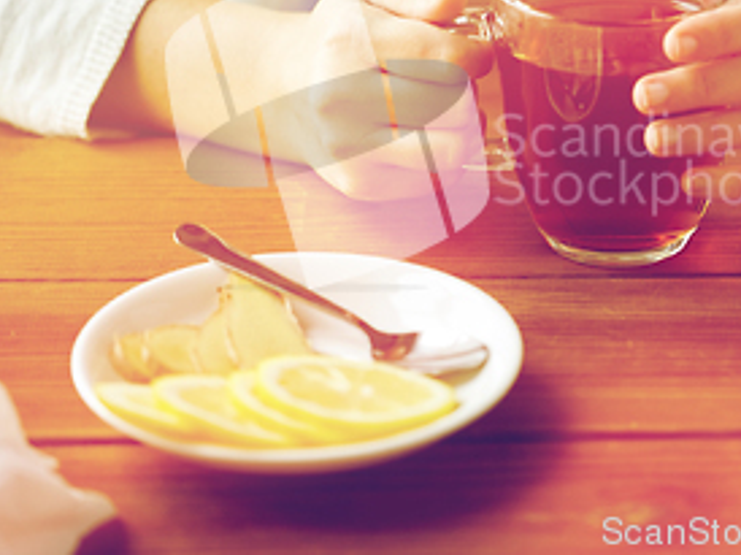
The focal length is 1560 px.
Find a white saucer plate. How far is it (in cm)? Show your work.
Pixel: (350, 291)
Opposite edges: (74, 356), (517, 339)
Size in the image = √((517 − 74)² + (356 − 339)²) = 443 px
Actual size ≈ 15.6 cm
Distance = focal length × actual size ÷ size in the image = 1560 × 15.6 ÷ 443 = 54.9 cm
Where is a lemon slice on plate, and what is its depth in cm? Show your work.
Pixel: (352, 393)
Opposite edges: (260, 383), (452, 407)
Size in the image = √((452 − 260)² + (407 − 383)²) = 193 px
Actual size ≈ 6.0 cm
Distance = focal length × actual size ÷ size in the image = 1560 × 6.0 ÷ 193 = 48.5 cm
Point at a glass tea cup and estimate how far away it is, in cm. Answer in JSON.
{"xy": [593, 79], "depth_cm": 54.3}
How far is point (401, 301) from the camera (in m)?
0.554
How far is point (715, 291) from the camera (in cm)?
57.4
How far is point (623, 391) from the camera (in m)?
0.518
